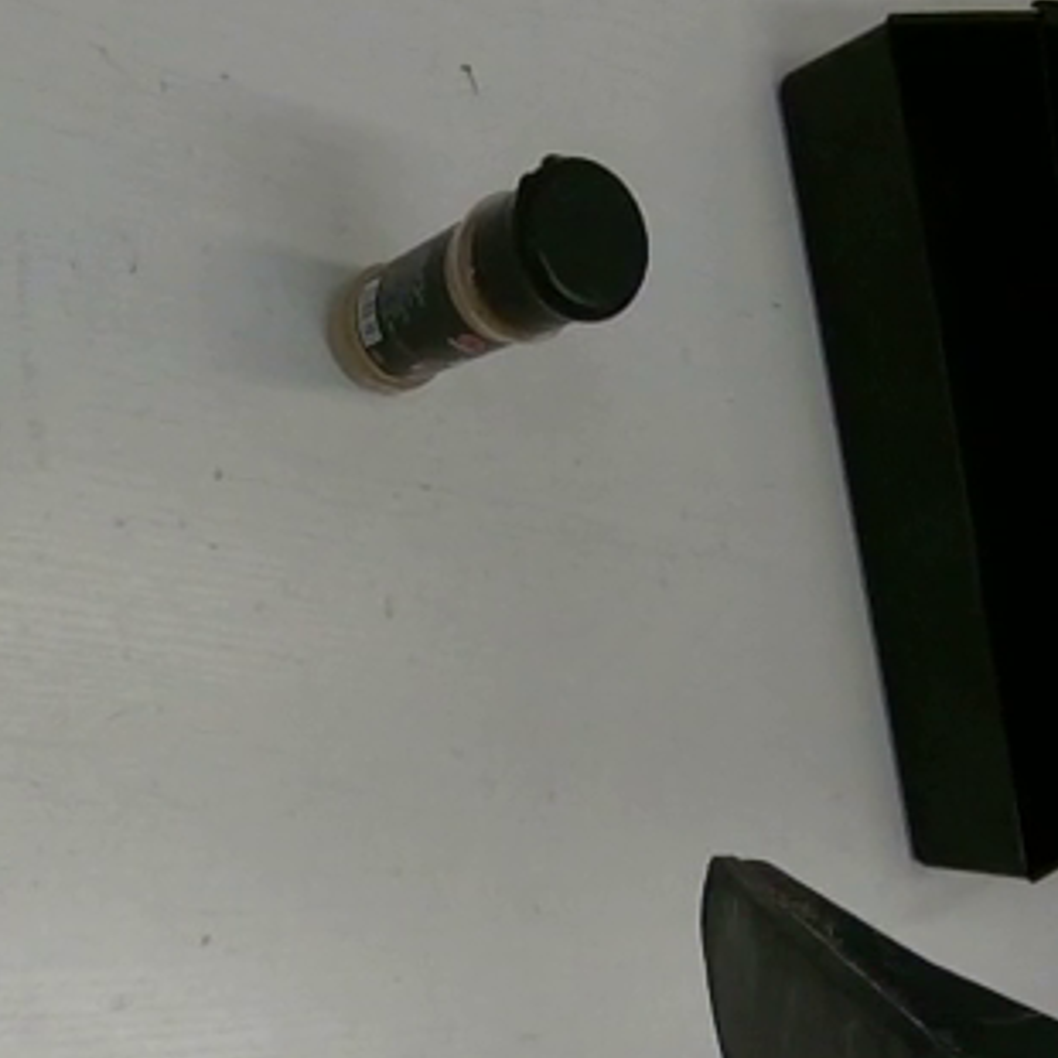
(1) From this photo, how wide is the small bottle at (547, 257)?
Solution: 3.5 cm
